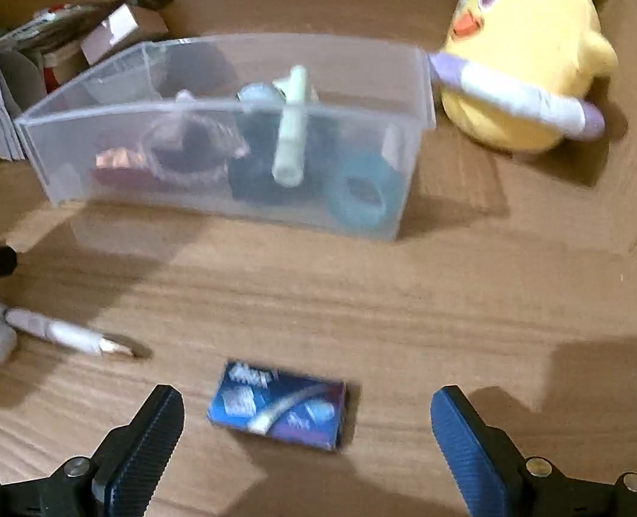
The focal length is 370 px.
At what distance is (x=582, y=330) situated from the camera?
15.8 cm

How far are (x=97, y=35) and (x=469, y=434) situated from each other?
44.1cm

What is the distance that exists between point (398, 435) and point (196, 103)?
169mm

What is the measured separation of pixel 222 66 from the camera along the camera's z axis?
0.291 m

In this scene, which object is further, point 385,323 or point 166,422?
point 385,323

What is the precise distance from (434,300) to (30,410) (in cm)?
20.2

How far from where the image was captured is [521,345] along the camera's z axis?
0.154 metres

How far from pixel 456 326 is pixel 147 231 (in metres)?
0.180

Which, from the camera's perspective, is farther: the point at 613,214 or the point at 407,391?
the point at 613,214

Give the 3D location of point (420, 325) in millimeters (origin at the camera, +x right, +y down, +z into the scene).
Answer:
(46, 30, 162)

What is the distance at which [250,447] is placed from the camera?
12.2 cm

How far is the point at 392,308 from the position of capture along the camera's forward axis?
0.554 feet

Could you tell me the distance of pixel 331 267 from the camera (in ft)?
0.612

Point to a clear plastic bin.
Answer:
(216,185)

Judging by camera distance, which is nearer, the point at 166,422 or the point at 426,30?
the point at 166,422

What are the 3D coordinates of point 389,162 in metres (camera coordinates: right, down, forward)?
(0.032, -0.044, 0.162)

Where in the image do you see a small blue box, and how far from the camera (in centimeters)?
[279,405], 12.7 centimeters

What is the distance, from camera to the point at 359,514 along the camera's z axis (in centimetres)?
10.5

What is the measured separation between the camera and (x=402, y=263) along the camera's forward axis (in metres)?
0.189

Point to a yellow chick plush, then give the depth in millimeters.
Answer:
(528, 53), 195 millimeters
